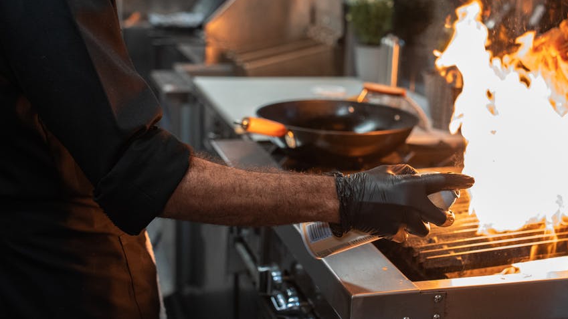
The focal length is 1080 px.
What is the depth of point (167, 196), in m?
1.41
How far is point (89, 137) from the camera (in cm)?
137.6
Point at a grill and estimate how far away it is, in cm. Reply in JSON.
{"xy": [539, 244], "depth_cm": 167.6}
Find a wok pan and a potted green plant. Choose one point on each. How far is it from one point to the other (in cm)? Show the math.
Wok pan: pixel (333, 128), depth ≈ 222.6 cm
Potted green plant: pixel (369, 27), depth ≈ 335.5 cm
Offset across the image ≈ 29.7 cm
Depth offset = 335.5 - 222.6 = 112.9 cm
Straight-line distance = sqrt(offset across the image^2 + depth offset^2) = sqrt(29.7^2 + 112.9^2) = 116.7 cm
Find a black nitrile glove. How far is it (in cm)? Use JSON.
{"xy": [393, 200], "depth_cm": 146.3}
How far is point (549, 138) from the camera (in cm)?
179.6
